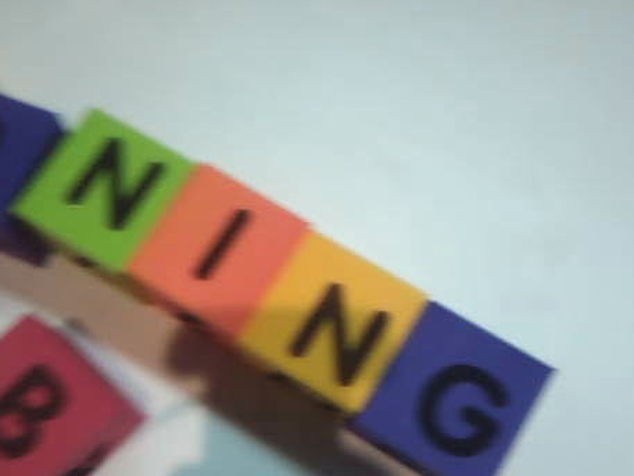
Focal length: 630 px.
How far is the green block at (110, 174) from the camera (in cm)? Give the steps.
Real size ≈ 5.2 cm
Edges: (63, 244), (139, 133)
Size in the image = √((139 − 63)² + (244 − 133)²) = 135 px
Depth = focal length × real size ÷ size in the image = 630 × 5.2 ÷ 135 = 24.3 cm
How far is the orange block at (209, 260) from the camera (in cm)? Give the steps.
Real size ≈ 5.2 cm
Edges: (177, 309), (254, 193)
Size in the image = √((254 − 177)² + (309 − 193)²) = 139 px
Depth = focal length × real size ÷ size in the image = 630 × 5.2 ÷ 139 = 23.6 cm
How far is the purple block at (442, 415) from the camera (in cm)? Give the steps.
Real size ≈ 5.4 cm
Edges: (413, 467), (488, 334)
Size in the image = √((488 − 413)² + (467 − 334)²) = 153 px
Depth = focal length × real size ÷ size in the image = 630 × 5.4 ÷ 153 = 22.2 cm
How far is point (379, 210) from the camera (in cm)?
28.9
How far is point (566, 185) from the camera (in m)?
0.29
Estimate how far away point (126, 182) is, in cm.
24.0
